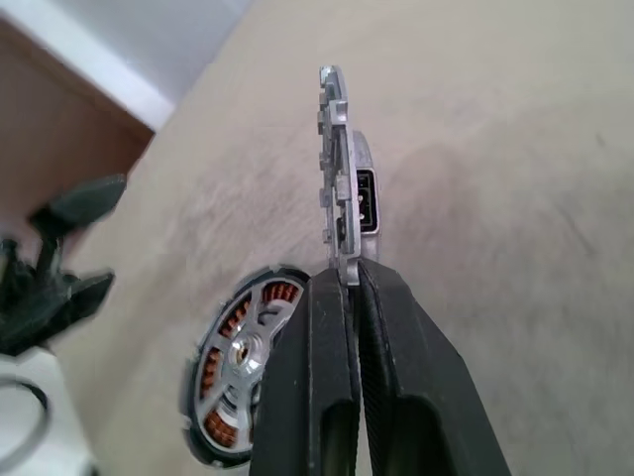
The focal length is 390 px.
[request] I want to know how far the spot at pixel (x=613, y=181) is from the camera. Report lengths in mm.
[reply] Around 131 mm.
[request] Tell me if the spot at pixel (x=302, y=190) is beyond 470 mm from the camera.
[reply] no
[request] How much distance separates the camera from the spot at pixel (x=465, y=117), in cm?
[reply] The spot at pixel (x=465, y=117) sits about 19.3 cm away.
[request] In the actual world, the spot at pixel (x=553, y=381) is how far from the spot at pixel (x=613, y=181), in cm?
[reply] I'd say 7.1 cm.
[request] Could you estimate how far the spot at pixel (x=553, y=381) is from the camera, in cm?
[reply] Approximately 11.3 cm.
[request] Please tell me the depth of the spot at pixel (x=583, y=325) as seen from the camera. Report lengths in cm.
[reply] Close to 11.6 cm.
